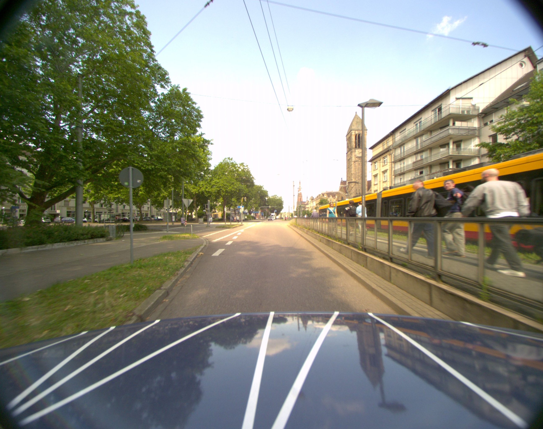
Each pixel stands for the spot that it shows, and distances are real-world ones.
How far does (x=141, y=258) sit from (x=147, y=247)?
2606 millimetres

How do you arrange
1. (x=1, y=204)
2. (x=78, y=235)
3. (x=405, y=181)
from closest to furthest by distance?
1. (x=1, y=204)
2. (x=78, y=235)
3. (x=405, y=181)

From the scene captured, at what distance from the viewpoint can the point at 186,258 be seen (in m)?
7.14

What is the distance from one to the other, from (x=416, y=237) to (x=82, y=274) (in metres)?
8.59

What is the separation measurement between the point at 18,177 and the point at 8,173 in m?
0.22

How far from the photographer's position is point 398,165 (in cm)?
3759

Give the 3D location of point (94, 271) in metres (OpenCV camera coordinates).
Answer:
(-5.12, 1.57, 5.48)

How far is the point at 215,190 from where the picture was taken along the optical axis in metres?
49.1

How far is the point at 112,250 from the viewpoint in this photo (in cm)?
853

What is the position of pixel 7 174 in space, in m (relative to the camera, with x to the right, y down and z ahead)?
(-8.60, -1.36, 6.19)

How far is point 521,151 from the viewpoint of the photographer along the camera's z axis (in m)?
15.8

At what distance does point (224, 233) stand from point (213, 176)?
40.0 meters

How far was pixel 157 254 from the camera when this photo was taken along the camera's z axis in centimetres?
800

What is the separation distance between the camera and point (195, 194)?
48096 millimetres

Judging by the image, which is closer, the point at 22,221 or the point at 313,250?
the point at 313,250

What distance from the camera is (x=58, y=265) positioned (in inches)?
234

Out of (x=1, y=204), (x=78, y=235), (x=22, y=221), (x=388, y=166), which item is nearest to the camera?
(x=1, y=204)

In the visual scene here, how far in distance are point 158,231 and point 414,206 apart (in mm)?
22269

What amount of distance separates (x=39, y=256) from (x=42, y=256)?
70 millimetres

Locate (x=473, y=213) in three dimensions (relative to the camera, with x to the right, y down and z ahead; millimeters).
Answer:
(3465, -58, 3286)

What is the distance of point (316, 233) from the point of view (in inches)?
446

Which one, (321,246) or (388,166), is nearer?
(321,246)

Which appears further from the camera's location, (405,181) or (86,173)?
(405,181)
